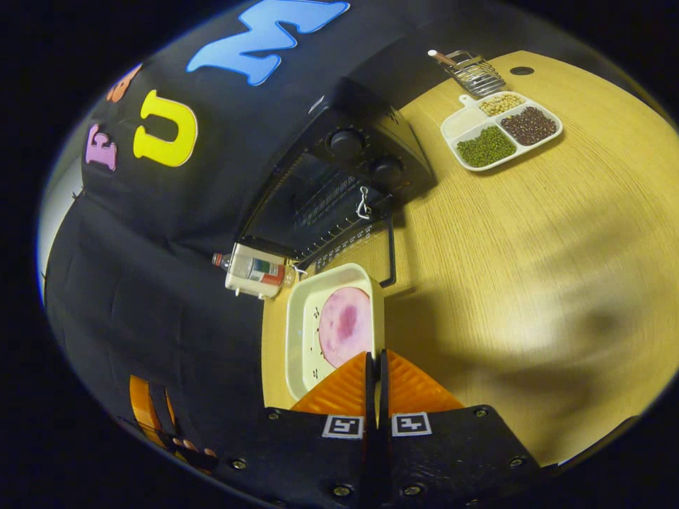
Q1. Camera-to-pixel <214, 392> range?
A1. 88 cm or so.

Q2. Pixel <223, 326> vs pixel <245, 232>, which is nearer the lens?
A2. It looks like pixel <245, 232> is nearer.

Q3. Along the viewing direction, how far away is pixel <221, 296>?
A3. Roughly 105 cm from the viewpoint.

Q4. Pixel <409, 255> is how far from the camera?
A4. Looks like 28 cm.

